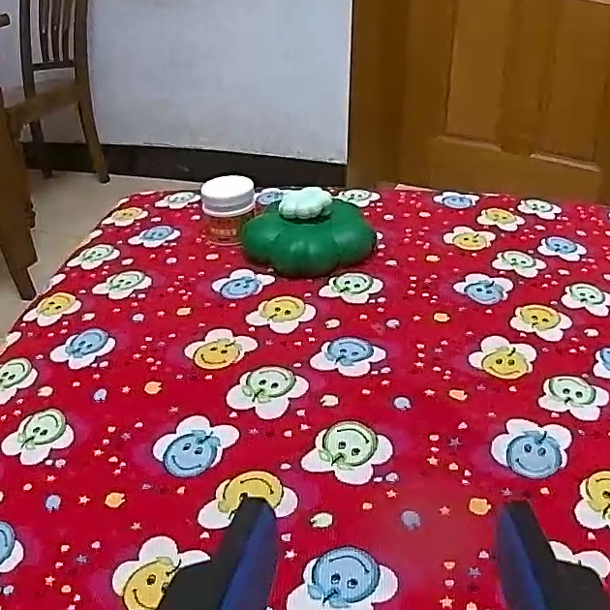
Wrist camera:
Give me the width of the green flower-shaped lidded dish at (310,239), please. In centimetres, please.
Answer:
In reality, the green flower-shaped lidded dish at (310,239) is 8.8 centimetres wide.
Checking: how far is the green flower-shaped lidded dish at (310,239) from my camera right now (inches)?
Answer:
The green flower-shaped lidded dish at (310,239) sits 15.5 inches from the camera.
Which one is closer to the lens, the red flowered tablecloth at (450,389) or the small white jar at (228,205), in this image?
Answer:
Out of the red flowered tablecloth at (450,389) and the small white jar at (228,205), closest to the camera is the red flowered tablecloth.
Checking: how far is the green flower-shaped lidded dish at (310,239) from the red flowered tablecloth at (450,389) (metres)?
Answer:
The real-world distance between the green flower-shaped lidded dish at (310,239) and the red flowered tablecloth at (450,389) is approximately 0.155 metres.
